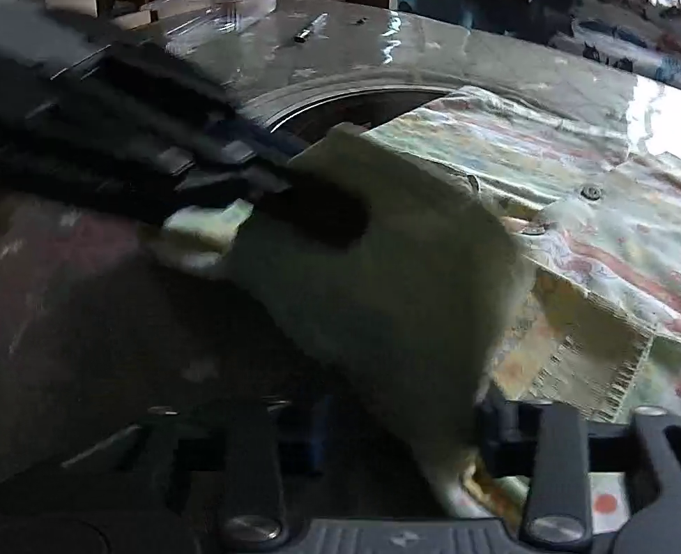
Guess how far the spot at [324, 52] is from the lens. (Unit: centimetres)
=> ~53 cm.
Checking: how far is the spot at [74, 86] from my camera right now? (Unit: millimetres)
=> ~127 mm.
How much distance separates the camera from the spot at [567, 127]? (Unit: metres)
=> ~0.38 m.
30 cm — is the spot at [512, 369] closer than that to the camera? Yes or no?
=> Yes.
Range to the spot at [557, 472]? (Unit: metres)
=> ~0.07 m.
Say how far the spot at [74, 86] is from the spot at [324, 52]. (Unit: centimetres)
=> ~45 cm.
